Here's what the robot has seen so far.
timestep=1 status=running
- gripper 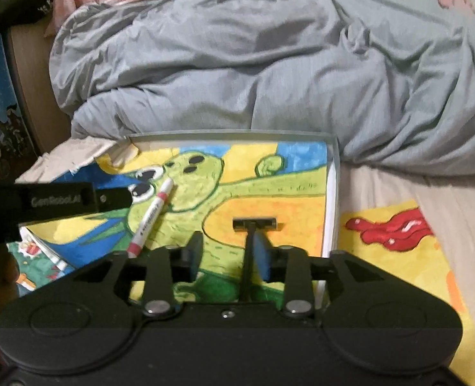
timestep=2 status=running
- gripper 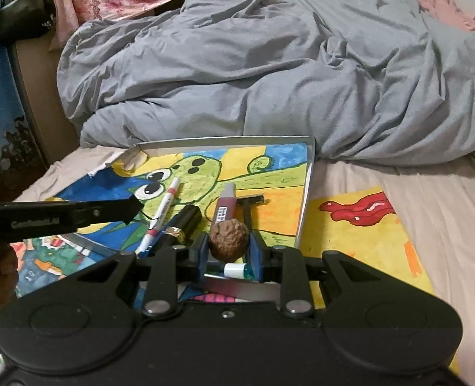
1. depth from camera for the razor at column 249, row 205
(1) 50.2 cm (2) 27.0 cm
2
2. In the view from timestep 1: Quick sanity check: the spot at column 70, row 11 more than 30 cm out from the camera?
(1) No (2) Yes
2
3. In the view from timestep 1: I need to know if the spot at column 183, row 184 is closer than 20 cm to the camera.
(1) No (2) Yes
1
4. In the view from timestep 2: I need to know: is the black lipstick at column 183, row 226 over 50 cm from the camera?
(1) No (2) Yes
1
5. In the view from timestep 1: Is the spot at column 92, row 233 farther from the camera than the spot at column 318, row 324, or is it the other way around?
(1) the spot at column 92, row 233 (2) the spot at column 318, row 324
1
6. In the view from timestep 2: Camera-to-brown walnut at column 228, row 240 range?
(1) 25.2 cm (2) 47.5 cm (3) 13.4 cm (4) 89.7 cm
3
